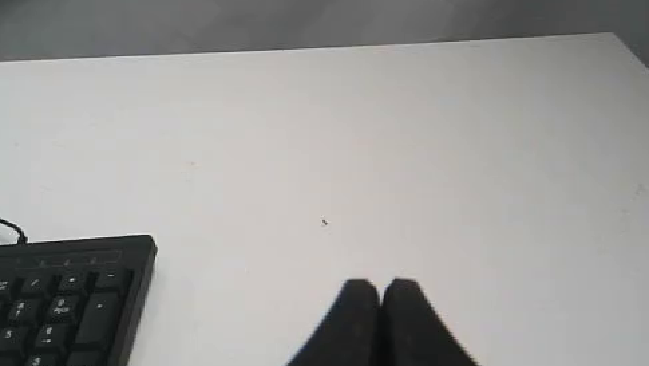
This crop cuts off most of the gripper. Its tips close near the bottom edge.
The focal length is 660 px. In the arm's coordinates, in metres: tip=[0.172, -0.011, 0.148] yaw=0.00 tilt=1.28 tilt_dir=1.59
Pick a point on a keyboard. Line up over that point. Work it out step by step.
Keyboard: pixel (38, 345)
Spot straight below the gripper: below the picture
Offset right in the picture ≈ -0.165 m
Offset up in the picture ≈ 0.130 m
Picture right, in the arm's axes = (cos(yaw), sin(yaw)) = (cos(0.00), sin(0.00)) = (1.000, 0.000)
Picture up, in the arm's axes = (-sin(yaw), cos(yaw)) = (0.000, 1.000)
Move = offset right * picture right + offset up * picture up = -0.165 * (1.000, 0.000) + 0.130 * (0.000, 1.000) = (-0.165, 0.130) m
New position = tip + move = (0.172, -0.011) + (-0.165, 0.130) = (0.007, 0.119) m
Length of the move = sqrt((-0.165)^2 + 0.130^2) = 0.210 m
Already lined up (within 0.02 m)? 0.210 >= 0.02, so no
